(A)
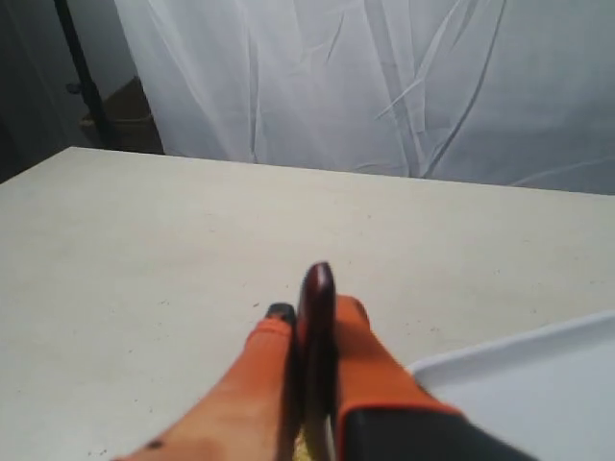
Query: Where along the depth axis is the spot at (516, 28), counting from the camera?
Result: 51.8 centimetres
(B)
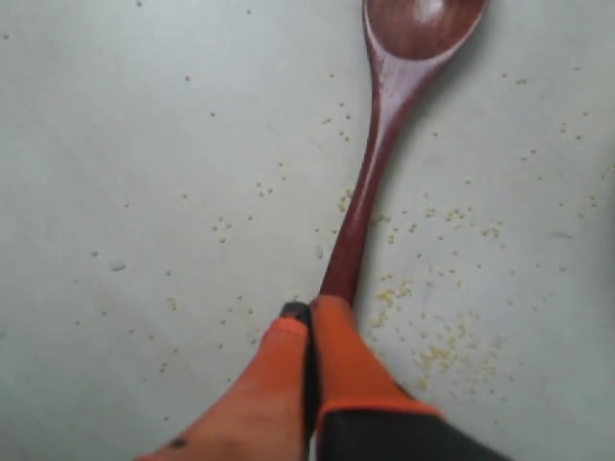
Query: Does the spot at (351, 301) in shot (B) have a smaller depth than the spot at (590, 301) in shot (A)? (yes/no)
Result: Yes
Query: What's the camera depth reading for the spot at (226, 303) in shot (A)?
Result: 39.4 centimetres
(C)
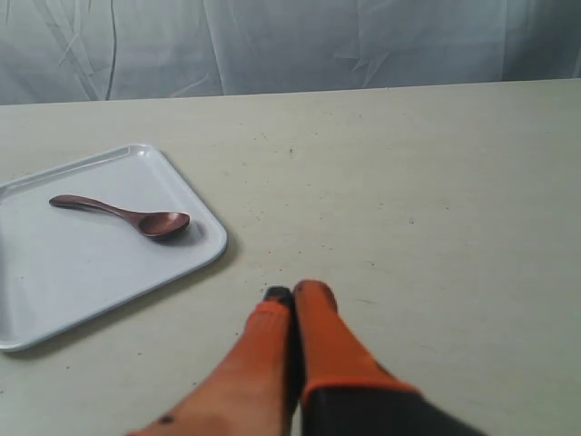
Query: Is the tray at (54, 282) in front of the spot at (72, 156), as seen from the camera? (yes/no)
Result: Yes
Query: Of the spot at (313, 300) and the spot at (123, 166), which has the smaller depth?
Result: The spot at (313, 300)
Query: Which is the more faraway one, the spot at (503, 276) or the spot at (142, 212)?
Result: The spot at (142, 212)
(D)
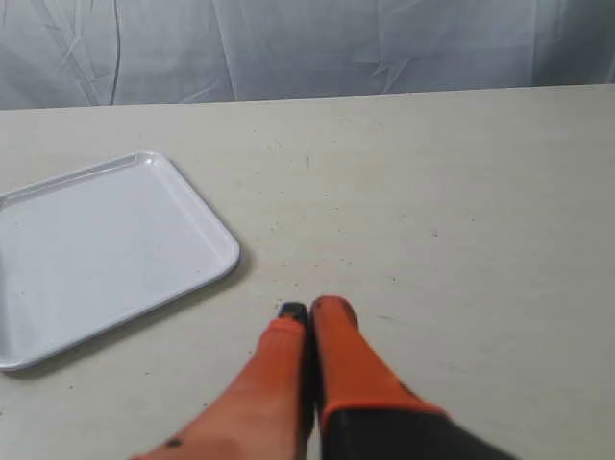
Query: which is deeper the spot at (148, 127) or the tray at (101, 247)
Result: The spot at (148, 127)
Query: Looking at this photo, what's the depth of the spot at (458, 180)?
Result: 46.9 centimetres
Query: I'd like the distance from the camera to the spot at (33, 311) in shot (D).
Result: 37.1 centimetres
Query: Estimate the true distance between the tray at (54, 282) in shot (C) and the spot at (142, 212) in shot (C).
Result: 10.4 centimetres
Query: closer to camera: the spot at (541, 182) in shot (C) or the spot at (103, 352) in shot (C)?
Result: The spot at (103, 352) in shot (C)
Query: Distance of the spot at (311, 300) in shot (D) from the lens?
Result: 35.5 centimetres
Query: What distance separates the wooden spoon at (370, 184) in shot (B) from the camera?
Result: 16.1 centimetres
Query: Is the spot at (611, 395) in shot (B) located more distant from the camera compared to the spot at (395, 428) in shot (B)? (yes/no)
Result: Yes
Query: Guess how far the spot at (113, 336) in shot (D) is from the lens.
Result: 34.4 centimetres
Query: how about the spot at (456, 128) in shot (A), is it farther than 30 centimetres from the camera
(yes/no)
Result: Yes
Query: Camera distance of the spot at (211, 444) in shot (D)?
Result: 6.3 centimetres
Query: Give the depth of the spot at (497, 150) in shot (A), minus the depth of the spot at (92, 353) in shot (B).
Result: 42.7 centimetres
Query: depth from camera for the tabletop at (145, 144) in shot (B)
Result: 16.9 centimetres
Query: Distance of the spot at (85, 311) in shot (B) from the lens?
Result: 17.2 centimetres
